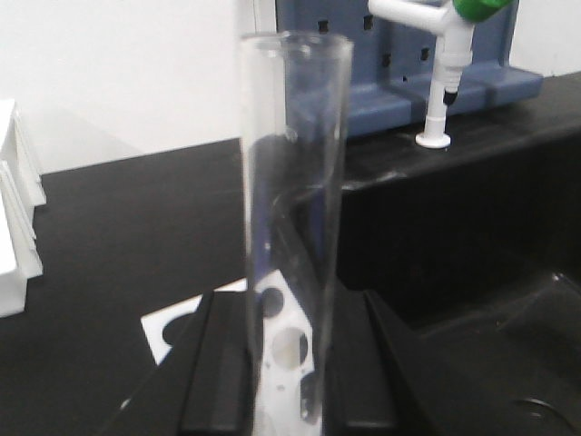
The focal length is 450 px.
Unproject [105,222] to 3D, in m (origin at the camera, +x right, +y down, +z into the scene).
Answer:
(-0.193, 0.017, 0.464)

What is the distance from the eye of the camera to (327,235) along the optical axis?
0.282 ft

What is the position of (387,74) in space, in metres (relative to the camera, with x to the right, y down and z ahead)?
(0.139, -0.195, 0.670)

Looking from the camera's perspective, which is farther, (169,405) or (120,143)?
(120,143)

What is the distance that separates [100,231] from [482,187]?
0.461m

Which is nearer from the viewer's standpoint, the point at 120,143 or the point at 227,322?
the point at 227,322

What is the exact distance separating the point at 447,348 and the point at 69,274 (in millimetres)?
506

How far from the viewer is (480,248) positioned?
2.107 feet

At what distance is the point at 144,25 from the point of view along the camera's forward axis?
0.542m

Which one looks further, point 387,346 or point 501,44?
point 501,44

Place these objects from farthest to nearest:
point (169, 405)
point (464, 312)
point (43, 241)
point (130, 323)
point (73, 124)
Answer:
1. point (464, 312)
2. point (73, 124)
3. point (43, 241)
4. point (130, 323)
5. point (169, 405)

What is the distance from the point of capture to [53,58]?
521 mm

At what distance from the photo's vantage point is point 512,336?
0.663 metres

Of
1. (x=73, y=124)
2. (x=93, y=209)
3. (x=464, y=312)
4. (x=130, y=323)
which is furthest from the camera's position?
(x=464, y=312)

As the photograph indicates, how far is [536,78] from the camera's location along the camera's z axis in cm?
67.8

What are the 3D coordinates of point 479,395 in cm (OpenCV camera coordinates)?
(2.9, 3.0, 7.2)

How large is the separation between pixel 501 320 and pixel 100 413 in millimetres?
594

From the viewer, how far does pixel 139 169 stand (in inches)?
22.49

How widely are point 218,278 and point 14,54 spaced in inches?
14.14

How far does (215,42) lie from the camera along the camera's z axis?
583 mm

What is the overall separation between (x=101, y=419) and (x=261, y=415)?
224 mm

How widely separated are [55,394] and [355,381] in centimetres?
27.9

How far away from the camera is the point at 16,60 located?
1.664ft
